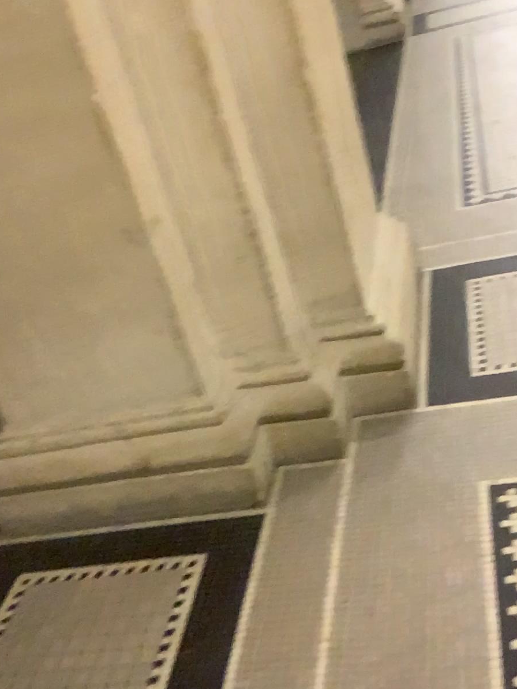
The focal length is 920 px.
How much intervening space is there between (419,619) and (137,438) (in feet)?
2.67

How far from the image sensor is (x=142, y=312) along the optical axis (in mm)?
2096

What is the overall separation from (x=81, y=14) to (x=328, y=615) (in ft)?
4.29

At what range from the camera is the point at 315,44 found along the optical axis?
2120 mm

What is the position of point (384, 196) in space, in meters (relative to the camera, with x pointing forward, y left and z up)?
(3.77, -0.52, 0.61)

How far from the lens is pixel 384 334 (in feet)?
7.98

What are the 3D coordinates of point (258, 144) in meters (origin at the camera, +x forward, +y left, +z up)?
(2.16, 0.00, 0.47)

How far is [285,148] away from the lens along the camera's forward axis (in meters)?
2.18

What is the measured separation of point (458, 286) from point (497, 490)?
3.32 ft

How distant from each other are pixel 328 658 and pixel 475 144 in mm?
2823

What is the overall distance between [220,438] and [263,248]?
47 centimetres

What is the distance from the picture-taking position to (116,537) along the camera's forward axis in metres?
2.25

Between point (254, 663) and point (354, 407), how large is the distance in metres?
0.81

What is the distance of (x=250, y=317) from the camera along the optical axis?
7.34 feet

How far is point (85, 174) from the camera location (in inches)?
76.4

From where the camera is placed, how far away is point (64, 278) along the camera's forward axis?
207 centimetres

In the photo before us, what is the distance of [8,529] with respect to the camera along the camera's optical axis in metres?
2.39

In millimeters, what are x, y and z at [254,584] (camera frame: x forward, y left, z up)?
(1976, 8, -519)
